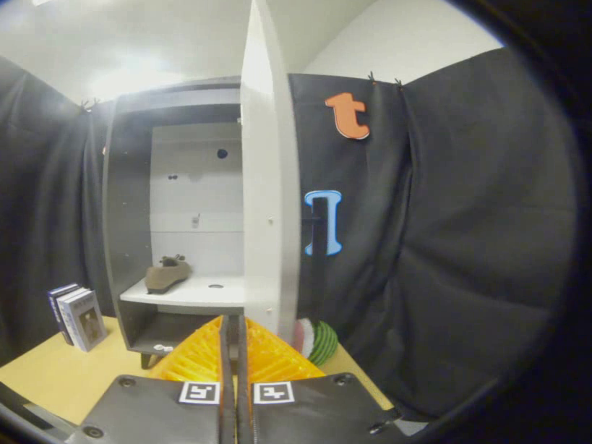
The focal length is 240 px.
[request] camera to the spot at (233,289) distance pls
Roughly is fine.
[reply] Approx. 62 centimeters.
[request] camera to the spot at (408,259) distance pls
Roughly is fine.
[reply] Approx. 101 centimeters.
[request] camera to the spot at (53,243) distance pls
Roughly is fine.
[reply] Approx. 61 centimeters.
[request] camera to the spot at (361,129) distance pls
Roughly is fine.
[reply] Approx. 94 centimeters.
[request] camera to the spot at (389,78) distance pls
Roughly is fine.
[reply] Approx. 94 centimeters.
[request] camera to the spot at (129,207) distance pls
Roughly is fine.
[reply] Approx. 54 centimeters.
